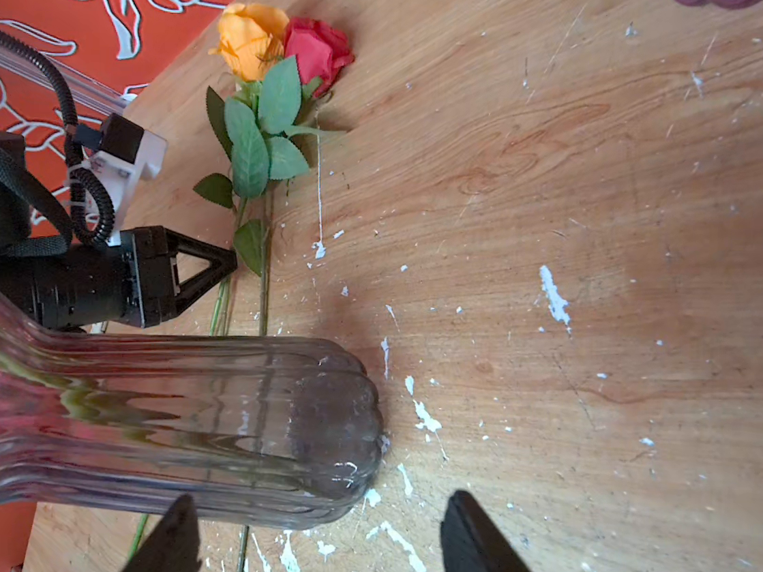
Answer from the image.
Operator: If the vase seen at <28, 413> is struck on the side facing away from the small red rose seen at <314, 41>, which way does it get knocked from the camera's view, right or left?
Robot: Right
Operator: Numbering them 1 and 2 from the left in this photo, which gets number 1, the small red rose seen at <314, 41> or the vase seen at <28, 413>?
Robot: The vase
Operator: Suppose someone insists the small red rose seen at <314, 41> is not farther from the camera than the vase seen at <28, 413>. Are they right or wrong?
Robot: Wrong
Operator: Towing the vase seen at <28, 413> and the small red rose seen at <314, 41> away from the lens together, is the vase seen at <28, 413> the trailing one?
Robot: Yes
